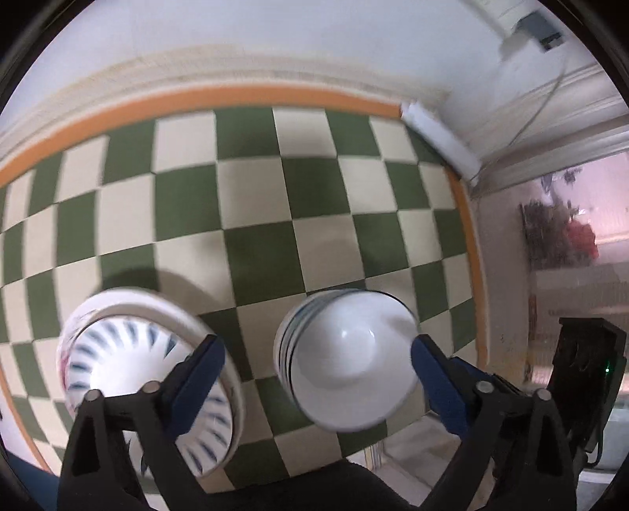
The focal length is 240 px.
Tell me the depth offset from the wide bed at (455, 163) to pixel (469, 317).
I'd need a view that shows the wide bed, and this one doesn't.
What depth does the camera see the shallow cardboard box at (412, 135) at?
I can't tell, because I don't see any shallow cardboard box.
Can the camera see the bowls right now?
Yes.
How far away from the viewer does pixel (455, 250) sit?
Approximately 0.355 m.
